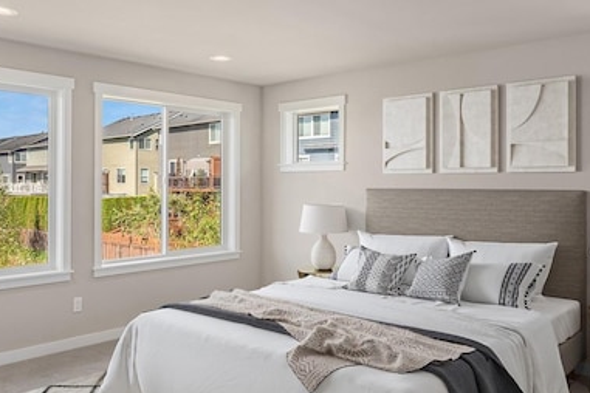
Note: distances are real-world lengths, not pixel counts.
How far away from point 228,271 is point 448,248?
2.45 m

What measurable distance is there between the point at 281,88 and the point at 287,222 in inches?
55.4

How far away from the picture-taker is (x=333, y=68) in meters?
5.19

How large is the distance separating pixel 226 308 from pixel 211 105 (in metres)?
2.78

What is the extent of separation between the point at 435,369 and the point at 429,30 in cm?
245

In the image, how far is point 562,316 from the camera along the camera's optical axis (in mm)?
3552

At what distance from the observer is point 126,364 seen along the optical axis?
336 centimetres

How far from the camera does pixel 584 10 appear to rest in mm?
3461

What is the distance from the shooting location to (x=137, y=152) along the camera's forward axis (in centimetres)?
521

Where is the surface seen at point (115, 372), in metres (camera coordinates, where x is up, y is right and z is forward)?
(-1.04, -1.07, 3.34)

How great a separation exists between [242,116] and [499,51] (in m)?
2.67

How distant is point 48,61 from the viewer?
4.42 m

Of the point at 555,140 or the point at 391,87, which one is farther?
the point at 391,87

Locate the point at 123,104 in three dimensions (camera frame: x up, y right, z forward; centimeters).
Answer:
(83, -155, 508)

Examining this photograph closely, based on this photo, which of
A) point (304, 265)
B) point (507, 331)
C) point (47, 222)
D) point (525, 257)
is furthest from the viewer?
point (304, 265)

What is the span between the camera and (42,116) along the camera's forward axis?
14.9ft

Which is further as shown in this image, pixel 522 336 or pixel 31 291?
pixel 31 291

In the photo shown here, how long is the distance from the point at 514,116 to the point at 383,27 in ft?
4.20

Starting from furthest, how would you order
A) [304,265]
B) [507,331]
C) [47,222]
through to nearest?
[304,265], [47,222], [507,331]

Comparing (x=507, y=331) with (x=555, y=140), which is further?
(x=555, y=140)

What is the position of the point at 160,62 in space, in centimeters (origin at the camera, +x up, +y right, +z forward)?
(119, -119, 497)

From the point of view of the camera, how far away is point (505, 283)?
364 centimetres

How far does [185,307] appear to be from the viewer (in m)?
3.46
